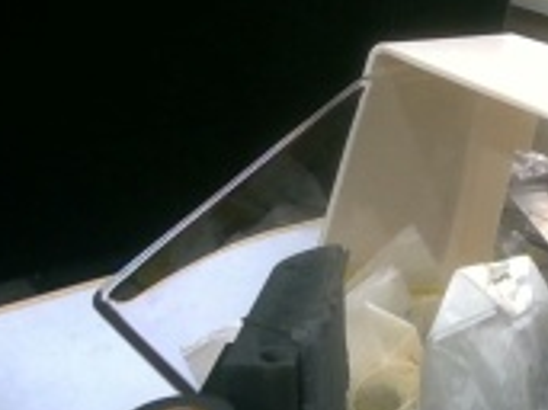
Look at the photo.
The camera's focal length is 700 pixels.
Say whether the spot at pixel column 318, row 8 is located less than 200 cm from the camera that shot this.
yep

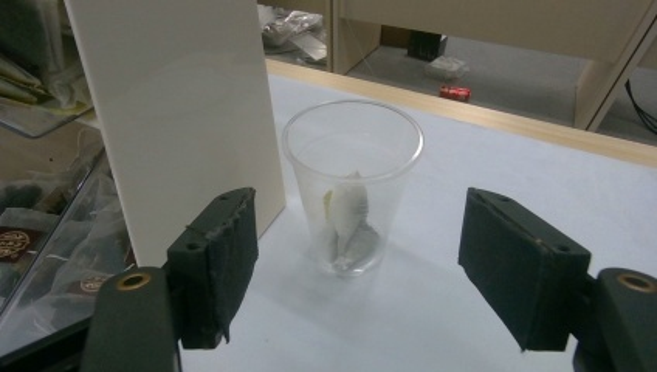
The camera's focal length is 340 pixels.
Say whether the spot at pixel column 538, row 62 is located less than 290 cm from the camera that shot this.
yep

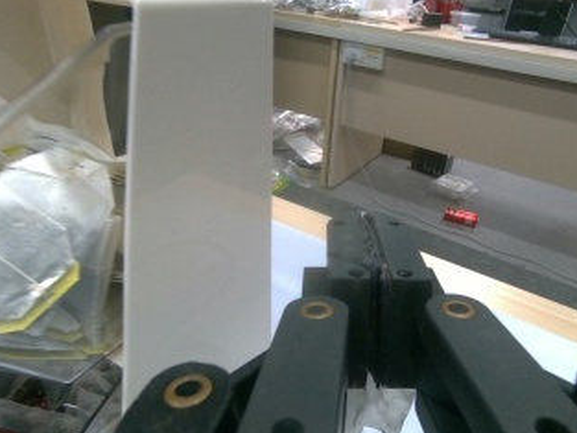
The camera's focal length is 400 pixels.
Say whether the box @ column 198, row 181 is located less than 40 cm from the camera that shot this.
yep

